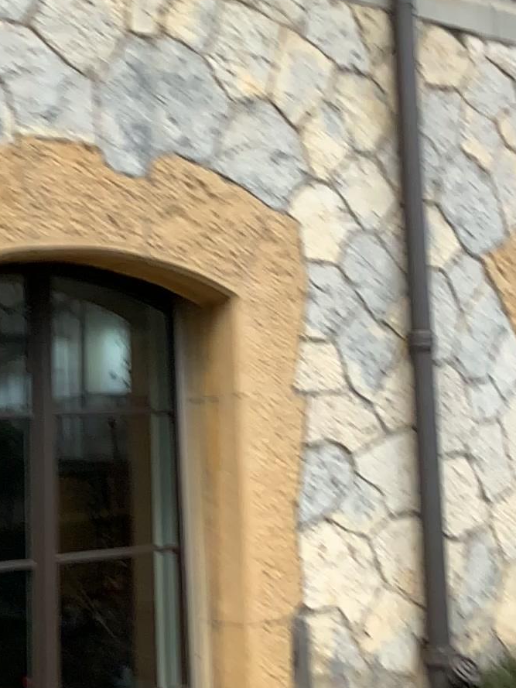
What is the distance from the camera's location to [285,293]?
495 centimetres

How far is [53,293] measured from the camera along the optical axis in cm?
481

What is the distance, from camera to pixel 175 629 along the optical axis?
503 cm

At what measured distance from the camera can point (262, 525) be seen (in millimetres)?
4809

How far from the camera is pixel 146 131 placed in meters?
4.66

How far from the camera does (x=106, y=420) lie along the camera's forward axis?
16.2 feet

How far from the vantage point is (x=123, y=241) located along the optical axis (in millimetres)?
4497

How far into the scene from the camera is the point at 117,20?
461cm

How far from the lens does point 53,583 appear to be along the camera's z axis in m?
4.67
